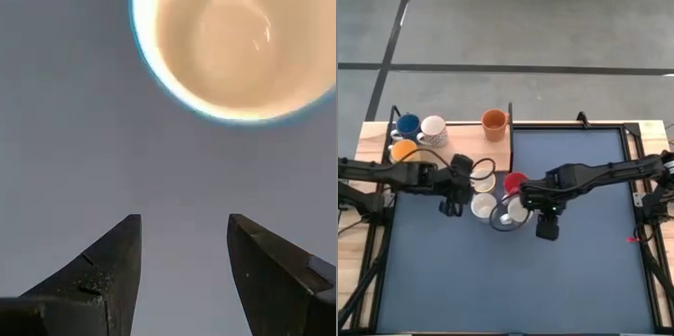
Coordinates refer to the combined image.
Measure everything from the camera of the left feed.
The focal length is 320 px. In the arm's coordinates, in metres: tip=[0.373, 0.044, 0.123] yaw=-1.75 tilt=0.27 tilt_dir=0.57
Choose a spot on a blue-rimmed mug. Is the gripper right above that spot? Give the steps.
Blue-rimmed mug: at (258, 50)
Spot straight below the gripper: (210, 178)
Gap right in the picture: about 0.028 m
Gap up in the picture: about 0.083 m
Picture right, in the arm's axes = (cos(yaw), sin(yaw)) = (cos(-1.75), sin(-1.75)) = (-0.178, -0.984)
Picture up, in the arm's axes = (-sin(yaw), cos(yaw)) = (0.984, -0.178)
Move = gap right * picture right + gap up * picture up = 0.028 * (-0.178, -0.984) + 0.083 * (0.984, -0.178) = (0.077, -0.042) m
Target = tip + move = (0.373, 0.044) + (0.077, -0.042) = (0.450, 0.002) m
Distance to move = sqrt(0.077^2 + (-0.042)^2) = 0.088 m
Lined up (within 0.02 m)? 0.088 >= 0.02, so no
